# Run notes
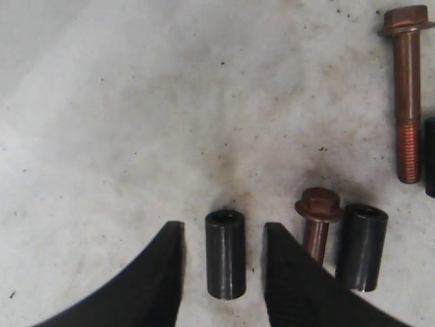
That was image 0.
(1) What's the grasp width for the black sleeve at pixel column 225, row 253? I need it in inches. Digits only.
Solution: 0.7
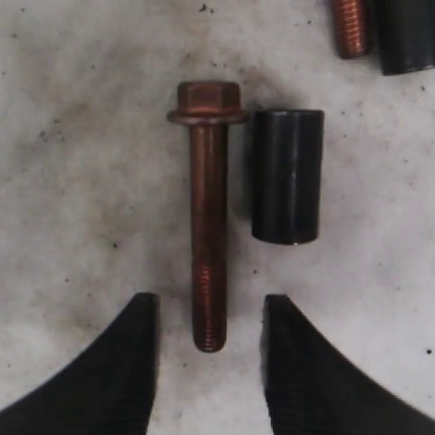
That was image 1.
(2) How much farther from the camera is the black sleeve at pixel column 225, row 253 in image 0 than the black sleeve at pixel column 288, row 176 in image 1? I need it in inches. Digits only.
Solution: 1.2
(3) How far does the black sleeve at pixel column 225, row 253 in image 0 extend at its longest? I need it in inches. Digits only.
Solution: 1.5
